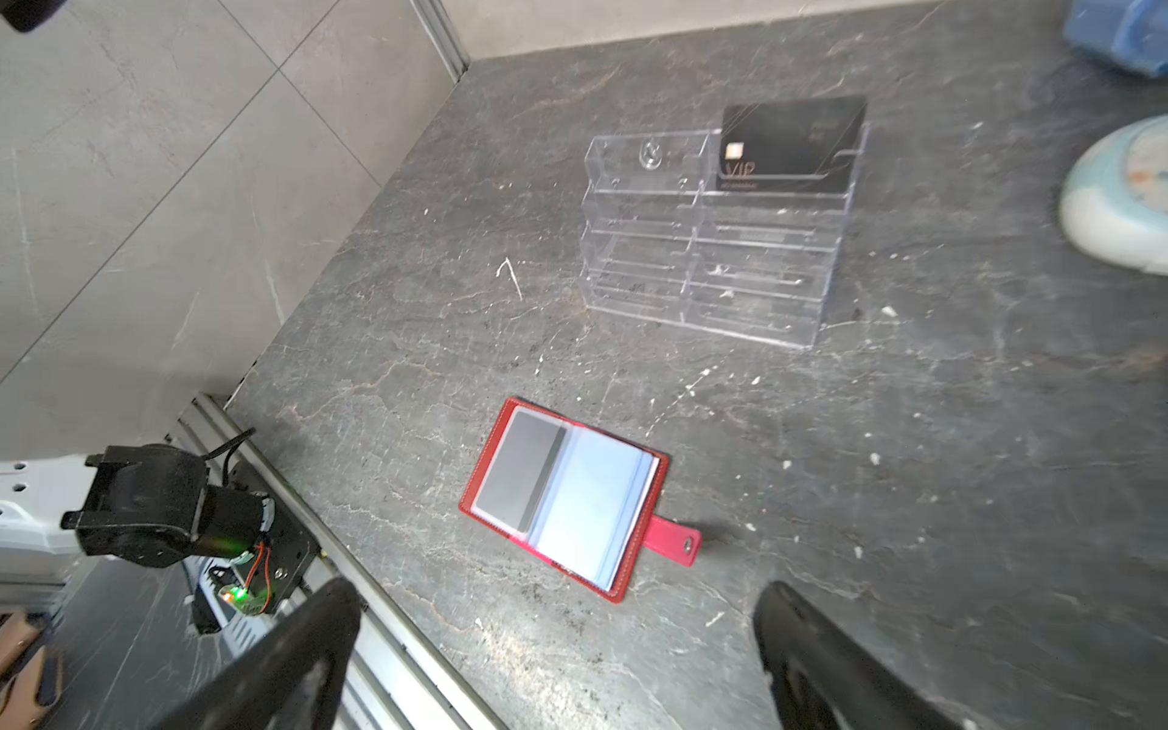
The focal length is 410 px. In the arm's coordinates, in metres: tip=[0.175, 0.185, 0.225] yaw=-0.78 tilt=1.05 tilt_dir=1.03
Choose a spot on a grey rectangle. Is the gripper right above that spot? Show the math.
Grey rectangle: at (508, 495)
Spot straight below the gripper: (682, 612)
Error right in the picture ~ -0.129 m
Error up in the picture ~ 0.082 m
Picture right, in the arm's axes = (cos(yaw), sin(yaw)) = (cos(-0.78), sin(-0.78)) = (0.711, -0.703)
Picture up, in the arm's axes = (-sin(yaw), cos(yaw)) = (0.703, 0.711)
Move = error right * picture right + error up * picture up = -0.129 * (0.711, -0.703) + 0.082 * (0.703, 0.711) = (-0.034, 0.149) m
Target = tip + move = (0.175, 0.185) + (-0.034, 0.149) = (0.141, 0.334) m
Distance to move = sqrt((-0.034)**2 + 0.149**2) = 0.153 m
Lined up (within 0.02 m)? 0.153 >= 0.02, so no
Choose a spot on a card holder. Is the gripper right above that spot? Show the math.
Card holder: at (566, 485)
Spot straight below the gripper: (682, 612)
Error right in the picture ~ -0.076 m
Error up in the picture ~ 0.084 m
Picture right, in the arm's axes = (cos(yaw), sin(yaw)) = (cos(-0.78), sin(-0.78)) = (0.711, -0.703)
Picture up, in the arm's axes = (-sin(yaw), cos(yaw)) = (0.703, 0.711)
Move = error right * picture right + error up * picture up = -0.076 * (0.711, -0.703) + 0.084 * (0.703, 0.711) = (0.005, 0.113) m
Target = tip + move = (0.175, 0.185) + (0.005, 0.113) = (0.180, 0.298) m
Distance to move = sqrt(0.005**2 + 0.113**2) = 0.113 m
Lined up (within 0.02 m)? 0.113 >= 0.02, so no
